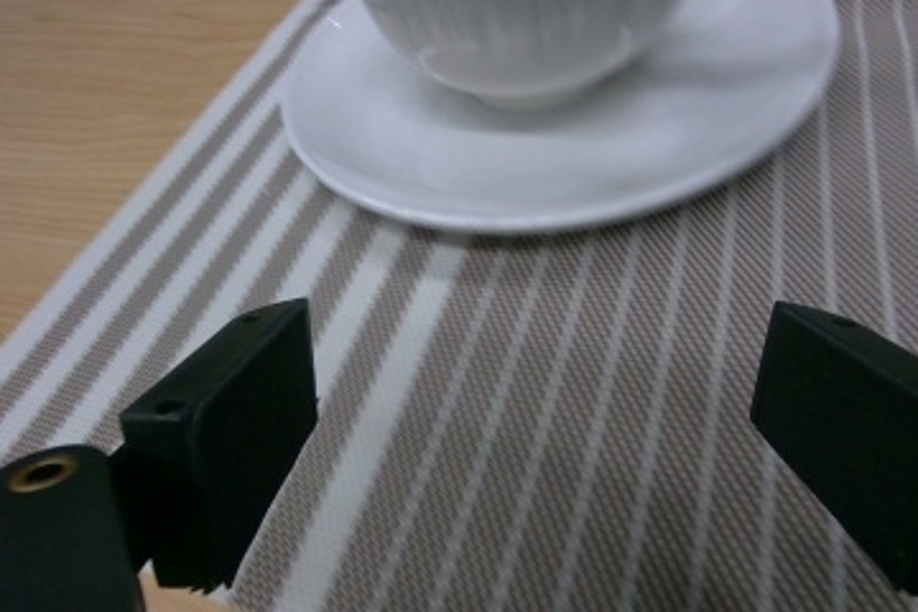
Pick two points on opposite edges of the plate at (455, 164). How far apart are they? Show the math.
Real size ~ 17.3 cm
Opposite edges: (284, 117), (804, 117)
Size in the image = 804 - 284 = 520 px
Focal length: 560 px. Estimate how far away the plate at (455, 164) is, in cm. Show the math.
Depth = focal length * real size / size in the image = 560 * 17.3 / 520 = 18.6 cm
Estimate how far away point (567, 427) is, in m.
0.137
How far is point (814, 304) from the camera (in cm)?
14.4
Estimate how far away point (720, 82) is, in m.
0.192
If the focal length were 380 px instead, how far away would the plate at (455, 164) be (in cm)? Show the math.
Depth = focal length * real size / size in the image = 380 * 17.3 / 520 = 12.6 cm
